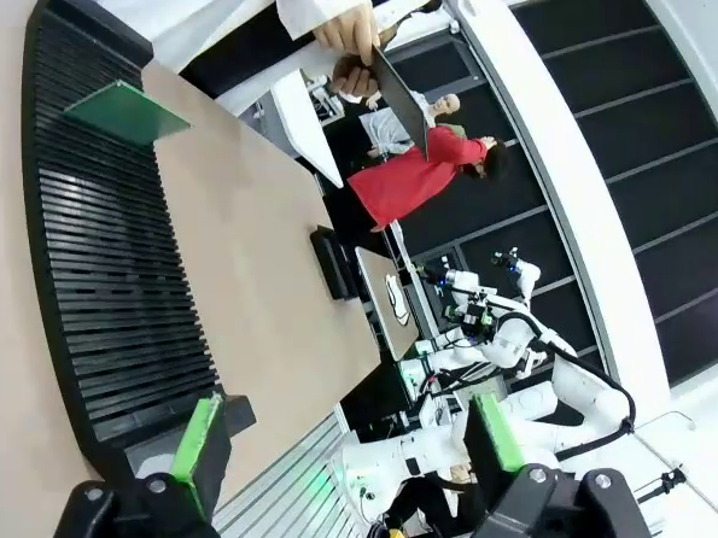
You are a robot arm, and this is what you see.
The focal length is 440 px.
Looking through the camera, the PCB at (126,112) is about 36 cm away.
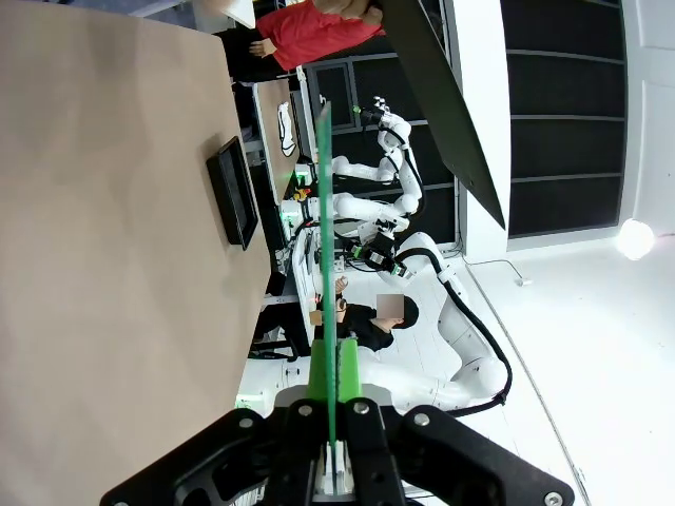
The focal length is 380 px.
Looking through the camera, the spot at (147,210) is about 39 cm away.
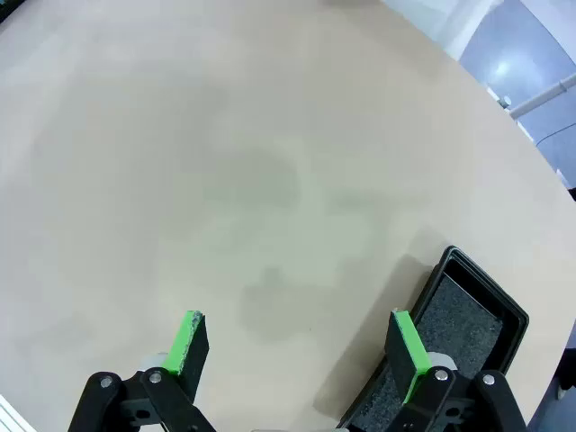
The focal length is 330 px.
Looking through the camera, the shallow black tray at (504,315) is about 26 cm away.
